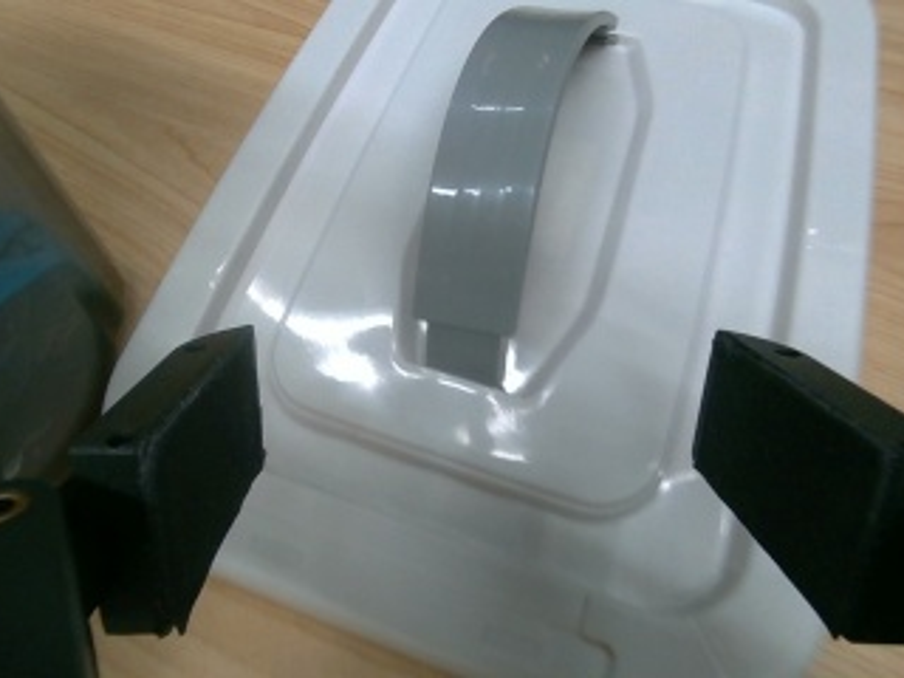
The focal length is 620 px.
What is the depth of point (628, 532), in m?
0.14
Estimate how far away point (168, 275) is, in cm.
16.4
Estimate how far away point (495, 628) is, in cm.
12.6
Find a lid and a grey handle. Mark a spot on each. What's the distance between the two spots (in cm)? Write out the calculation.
Lid: at (487, 518), depth: about 14.0 cm
Grey handle: at (490, 156), depth: about 13.2 cm
Offset across the image: about 8.0 cm
Depth offset = 14.0 - 13.2 = 0.8 cm
Straight-line distance = sqrt(offset across the image^2 + depth offset^2) = sqrt(8.0^2 + 0.8^2) = 8.0 cm
